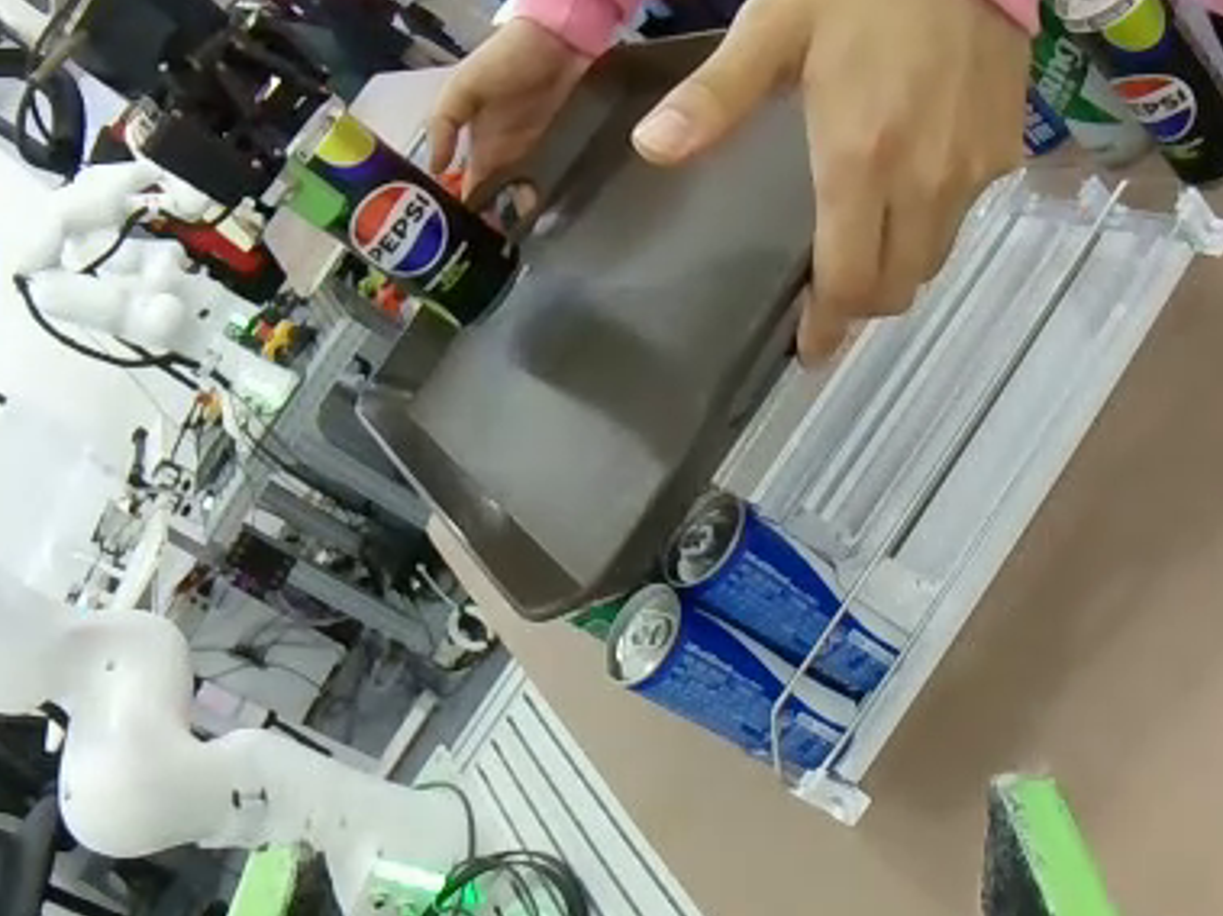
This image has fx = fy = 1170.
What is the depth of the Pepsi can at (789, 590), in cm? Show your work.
Physical size: about 4.8 cm
Edge pixels: (754, 636), (816, 557)
Size in pixels = sqrt((816 - 754)^2 + (636 - 557)^2) = 100 px
Depth = focal length * physical size / size in pixels = 1170 * 4.8 / 100 = 56.2 cm
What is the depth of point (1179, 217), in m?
0.597
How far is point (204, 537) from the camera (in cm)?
246.4
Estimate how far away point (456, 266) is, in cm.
60.0
